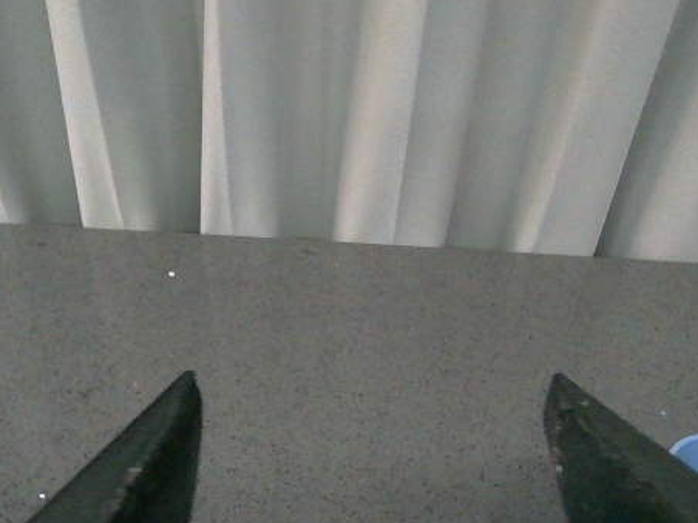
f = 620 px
Compare the depth of pixel 443,388 and pixel 573,249; which is closer to the camera?
Answer: pixel 443,388
Between pixel 104,361 and pixel 321,170, which is at greater depth?
Answer: pixel 321,170
I want to know how far pixel 77,335 is from the camera.
Answer: ~0.518 m
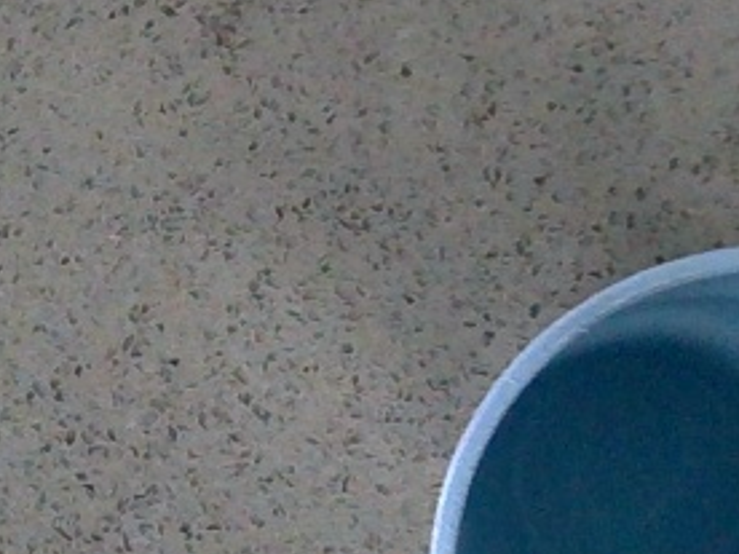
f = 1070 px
I want to know how far pixel 277,397 is from the camera.
Answer: ~0.233 m
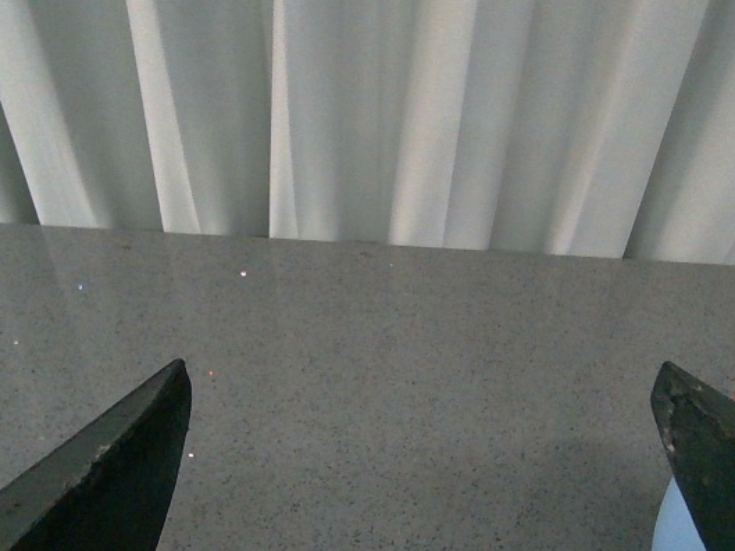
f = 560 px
I want to know how far pixel 84,86 is from the camera.
Answer: ~0.609 m
